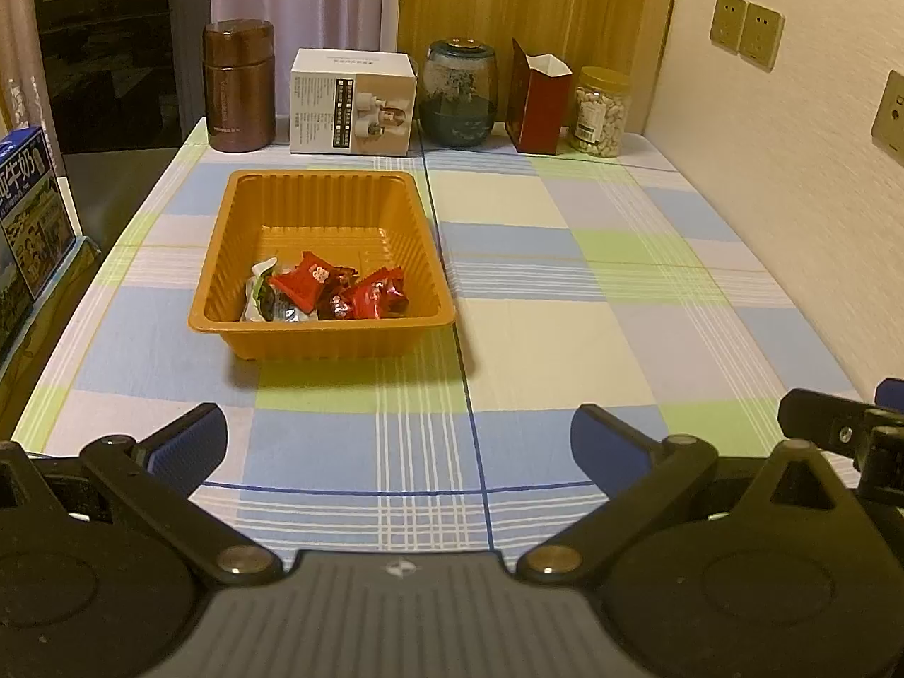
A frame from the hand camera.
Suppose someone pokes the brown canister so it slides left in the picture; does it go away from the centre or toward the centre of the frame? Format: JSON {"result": "away from the centre"}
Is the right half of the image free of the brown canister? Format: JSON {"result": "yes"}
